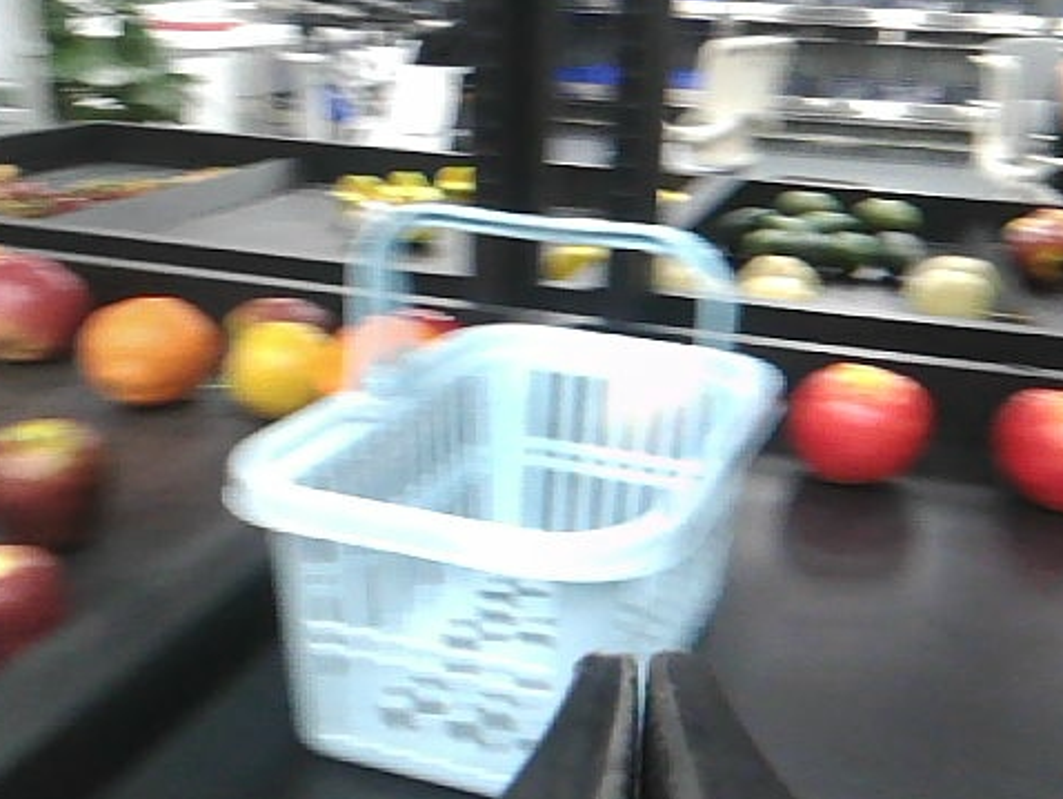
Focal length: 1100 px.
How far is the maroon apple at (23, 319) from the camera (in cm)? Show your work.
Actual span ≈ 10.1 cm
Endpoints: (4, 358), (53, 261)
Apparent span = √((53 − 4)² + (358 − 261)²) = 109 px
Distance = focal length × actual span ÷ apparent span = 1100 × 10.1 ÷ 109 = 101.9 cm
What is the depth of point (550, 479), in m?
0.706
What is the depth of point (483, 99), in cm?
99.0
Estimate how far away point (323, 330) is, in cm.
103.4
